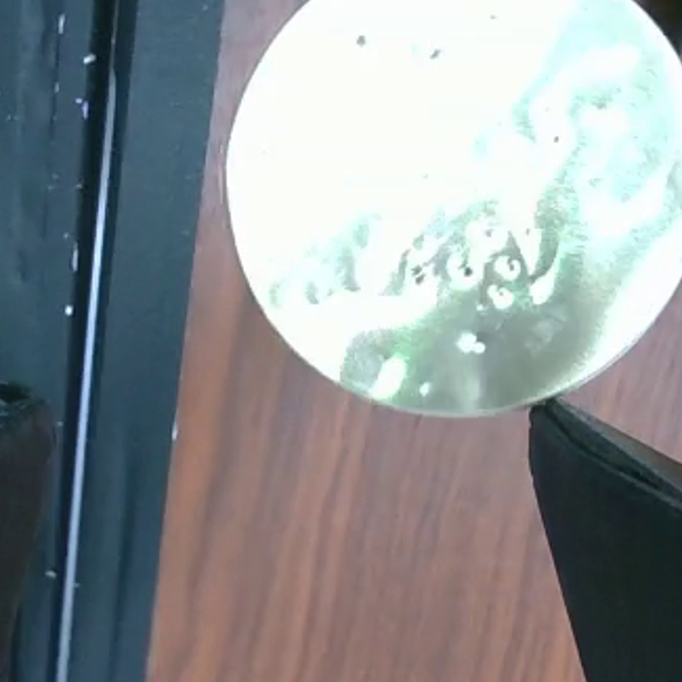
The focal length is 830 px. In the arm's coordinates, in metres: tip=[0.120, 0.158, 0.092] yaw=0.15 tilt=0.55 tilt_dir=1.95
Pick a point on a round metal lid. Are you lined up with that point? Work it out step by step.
Round metal lid: pixel (466, 158)
Spot straight below the gripper: (333, 277)
Gap right in the image ≈ 0.030 m
Gap up in the image ≈ 0.045 m
Image right, in the arm's axes = (cos(yaw), sin(yaw)) = (cos(0.15), sin(0.15)) = (0.989, 0.149)
Image up, in the arm's axes = (-sin(yaw), cos(yaw)) = (-0.149, 0.989)
Move = gap right · image right + gap up · image up = 0.030 · (0.989, 0.149) + 0.045 · (-0.149, 0.989) = (0.023, 0.049) m
Goal = tip + move = (0.120, 0.158) + (0.023, 0.049) = (0.143, 0.207) m
Distance to move = √(0.023² + 0.049²) = 0.054 m
Lined up (within 0.02 m)? 0.054 ≥ 0.02, so no
